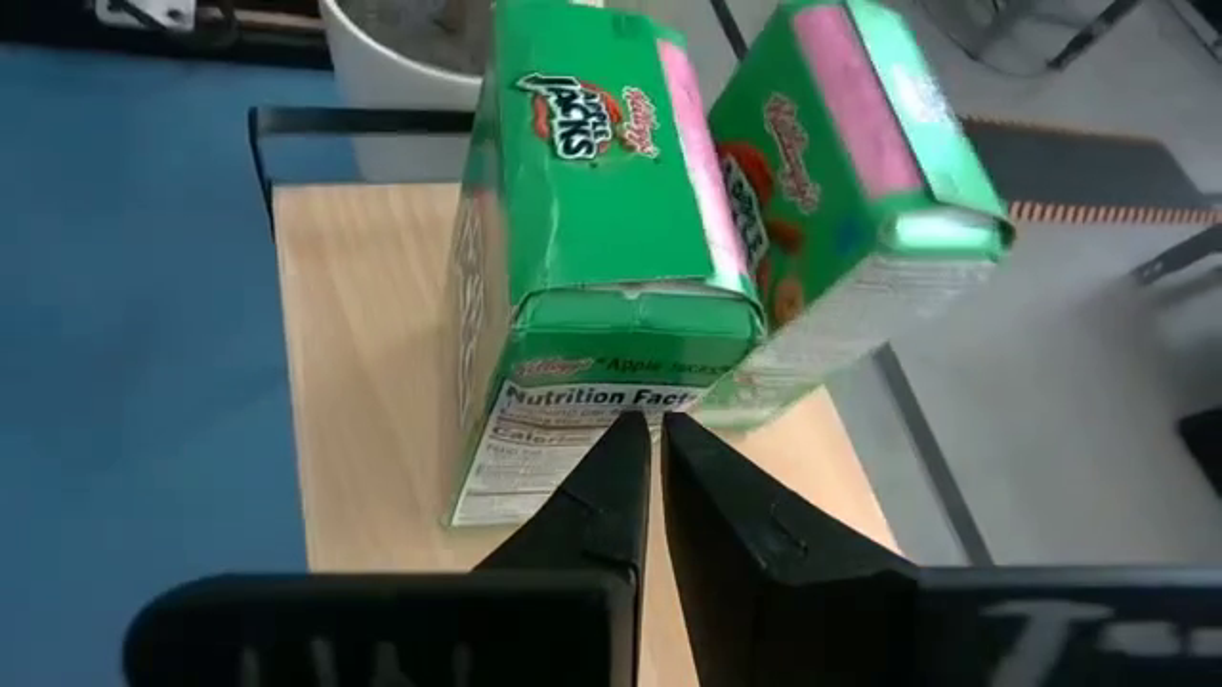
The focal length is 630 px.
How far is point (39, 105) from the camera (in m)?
0.357
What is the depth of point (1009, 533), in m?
1.502
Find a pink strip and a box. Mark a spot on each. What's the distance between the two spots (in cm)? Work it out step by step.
Pink strip: pixel (833, 48), depth ≈ 14.0 cm
Box: pixel (875, 229), depth ≈ 12.2 cm
Gap in the image plane ≈ 4.4 cm
Depth gap = 14.0 − 12.2 = 1.8 cm
Straight-line distance = √(gap in the image plane² + depth gap²) = √(4.4² + 1.8²) = 4.8 cm
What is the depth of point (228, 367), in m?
0.325
